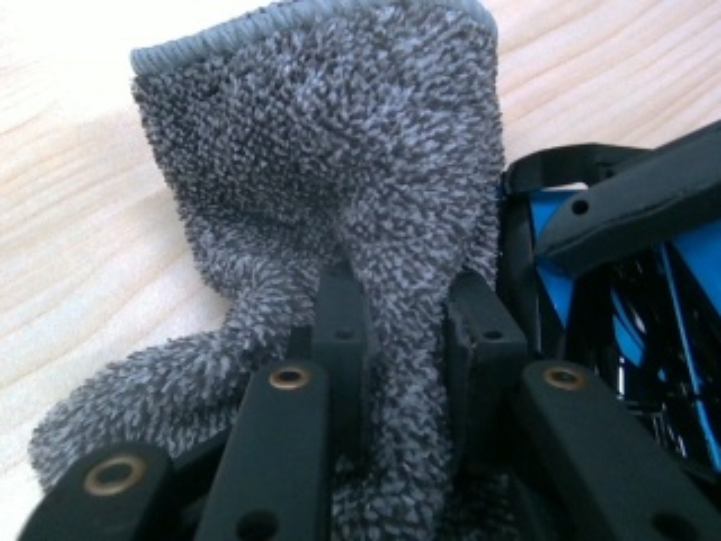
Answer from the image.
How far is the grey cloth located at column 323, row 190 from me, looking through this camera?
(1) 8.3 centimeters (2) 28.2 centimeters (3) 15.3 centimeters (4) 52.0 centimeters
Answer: 1
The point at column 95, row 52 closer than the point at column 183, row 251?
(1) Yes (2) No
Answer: 2
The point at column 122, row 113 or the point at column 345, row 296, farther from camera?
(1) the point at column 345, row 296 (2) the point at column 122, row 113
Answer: 2
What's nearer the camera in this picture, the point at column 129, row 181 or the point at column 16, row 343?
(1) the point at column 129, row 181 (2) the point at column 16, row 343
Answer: 2
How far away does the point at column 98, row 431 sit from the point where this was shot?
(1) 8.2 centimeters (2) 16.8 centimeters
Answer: 1
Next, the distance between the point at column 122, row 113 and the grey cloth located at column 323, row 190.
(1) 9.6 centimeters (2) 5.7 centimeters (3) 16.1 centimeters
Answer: 1
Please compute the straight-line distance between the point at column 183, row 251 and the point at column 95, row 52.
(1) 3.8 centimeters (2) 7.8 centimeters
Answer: 2
